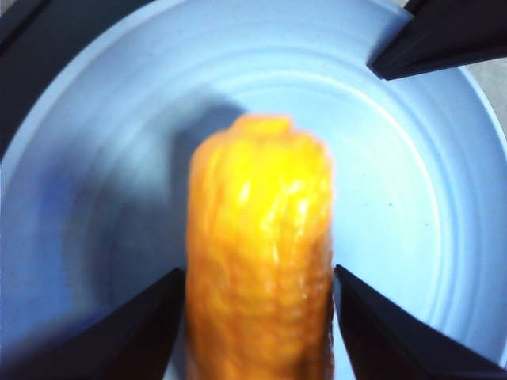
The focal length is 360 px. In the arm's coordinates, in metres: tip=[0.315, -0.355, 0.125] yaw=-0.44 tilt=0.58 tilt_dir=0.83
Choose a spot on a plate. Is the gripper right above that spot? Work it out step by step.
Plate: at (412, 199)
Where the gripper would land: (262, 276)
Gap right in the image ≈ 0.081 m
Gap up in the image ≈ 0.035 m
Image right, in the arm's axes = (cos(yaw), sin(yaw)) = (cos(-0.44), sin(-0.44)) = (0.905, -0.426)
Image up, in the arm's axes = (-sin(yaw), cos(yaw)) = (0.426, 0.905)
Move = gap right × image right + gap up × image up = 0.081 × (0.905, -0.426) + 0.035 × (0.426, 0.905) = (0.088, -0.003) m
Target = tip + move = (0.315, -0.355) + (0.088, -0.003) = (0.403, -0.358) m
Length of the move = √(0.088² + (-0.003)²) = 0.088 m
Lined up (within 0.02 m)? 0.088 ≥ 0.02, so no
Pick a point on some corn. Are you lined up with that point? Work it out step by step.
Corn: at (257, 262)
Where the gripper would land: (262, 276)
Gap right in the image ≈ -0.006 m
Gap up in the image ≈ 0.005 m
Image right, in the arm's axes = (cos(yaw), sin(yaw)) = (cos(-0.44), sin(-0.44)) = (0.905, -0.426)
Image up, in the arm's axes = (-sin(yaw), cos(yaw)) = (0.426, 0.905)
Move = gap right × image right + gap up × image up = -0.006 × (0.905, -0.426) + 0.005 × (0.426, 0.905) = (-0.003, 0.007) m
Target = tip + move = (0.315, -0.355) + (-0.003, 0.007) = (0.312, -0.348) m
Length of the move = √((-0.003)² + 0.007²) = 0.008 m
Lined up (within 0.02 m)? 0.008 < 0.02, so yes
